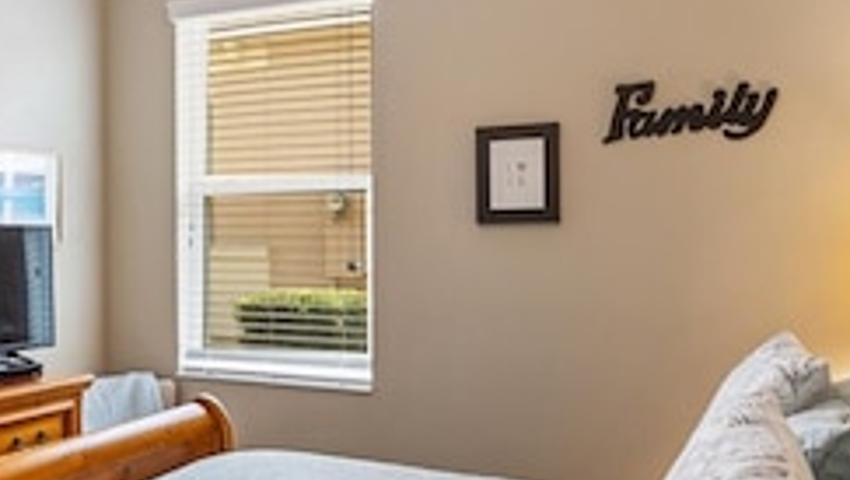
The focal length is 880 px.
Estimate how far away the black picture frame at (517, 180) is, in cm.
312.1
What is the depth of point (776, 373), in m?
1.604
